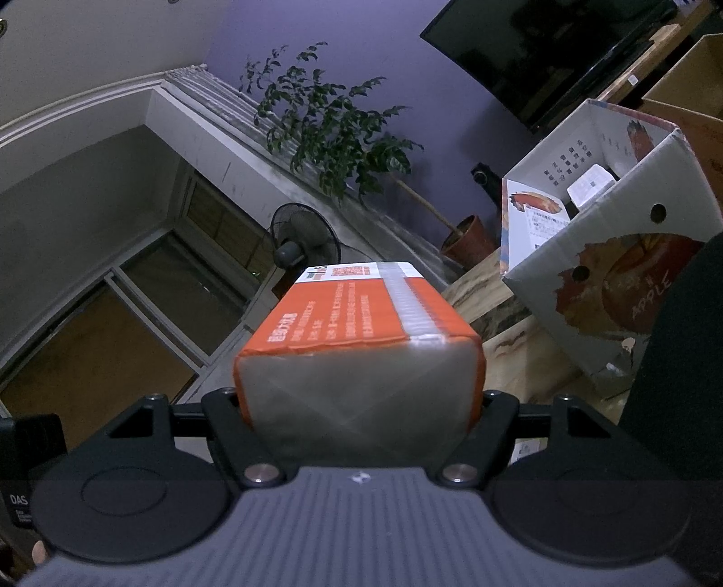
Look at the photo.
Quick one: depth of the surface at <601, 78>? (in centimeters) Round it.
93

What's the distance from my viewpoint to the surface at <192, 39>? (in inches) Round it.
60

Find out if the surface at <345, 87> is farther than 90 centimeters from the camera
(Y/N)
Y

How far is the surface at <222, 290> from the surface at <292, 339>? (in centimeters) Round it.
331

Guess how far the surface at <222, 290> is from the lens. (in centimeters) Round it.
310

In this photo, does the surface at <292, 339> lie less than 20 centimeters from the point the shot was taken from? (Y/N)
Y

